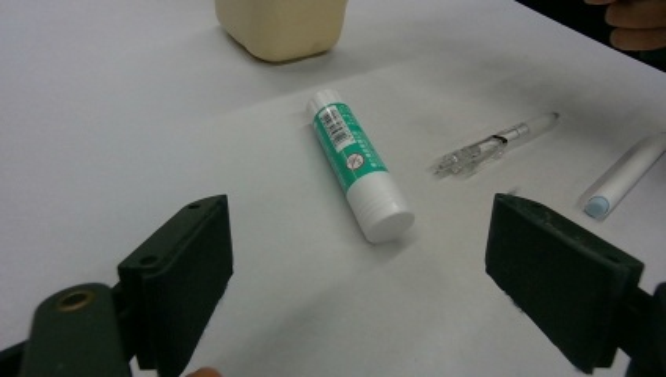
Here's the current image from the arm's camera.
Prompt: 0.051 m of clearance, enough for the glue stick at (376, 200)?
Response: Yep.

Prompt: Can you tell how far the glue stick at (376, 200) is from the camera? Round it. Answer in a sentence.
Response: Measured from the camera, the glue stick at (376, 200) is 16 cm away.

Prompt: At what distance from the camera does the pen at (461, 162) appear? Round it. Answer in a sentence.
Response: The camera is separated from the pen at (461, 162) by 22 cm.

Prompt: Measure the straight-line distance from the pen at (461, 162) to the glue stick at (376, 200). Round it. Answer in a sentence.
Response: The straight-line distance between the pen at (461, 162) and the glue stick at (376, 200) is 9 cm.

